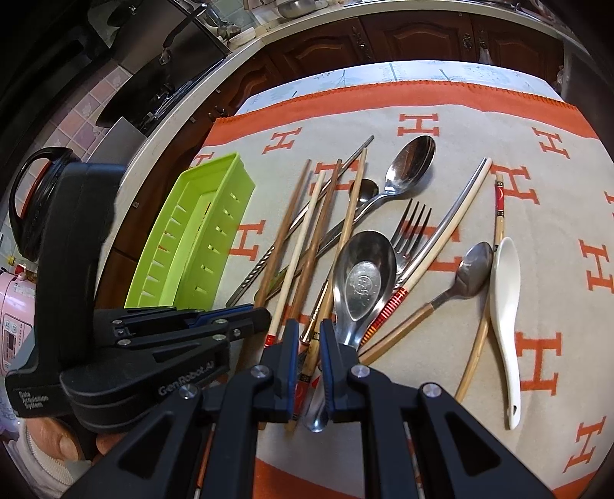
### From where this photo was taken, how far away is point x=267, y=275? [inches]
Looks like 7.6 inches.

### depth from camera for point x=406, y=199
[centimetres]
17.6 centimetres or so.

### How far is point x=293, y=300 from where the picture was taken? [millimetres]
Roughly 178 millimetres.

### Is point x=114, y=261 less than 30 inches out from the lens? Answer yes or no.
Yes

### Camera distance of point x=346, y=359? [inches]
3.5 inches.

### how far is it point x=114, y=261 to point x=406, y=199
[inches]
Best guess: 18.0 inches.

